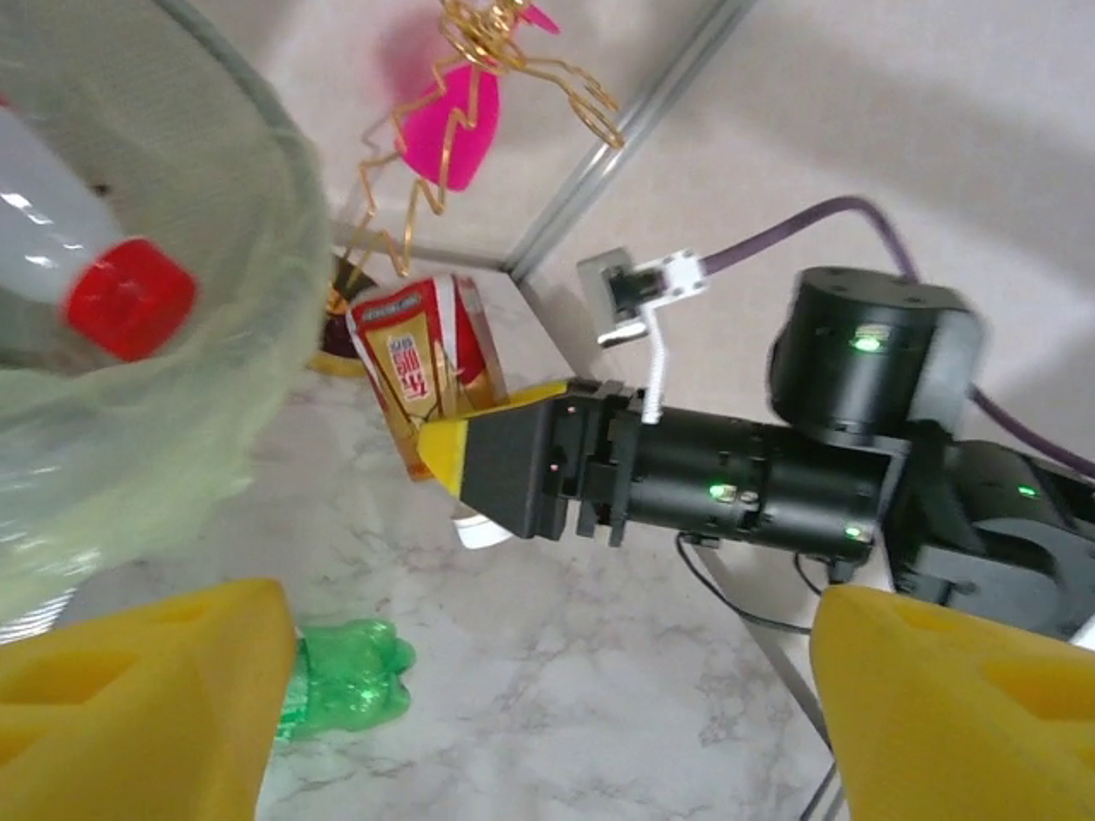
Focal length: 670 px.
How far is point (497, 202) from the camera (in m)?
0.853
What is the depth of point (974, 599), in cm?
25.5
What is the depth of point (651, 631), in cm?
63.5
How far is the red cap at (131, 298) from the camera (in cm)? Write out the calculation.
Actual span ≈ 2.9 cm
Edge pixels: (97, 344), (164, 255)
Apparent span = √((164 - 97)² + (344 - 255)²) = 111 px
Distance from the camera = focal length × actual span / apparent span = 670 × 2.9 / 111 = 17.5 cm
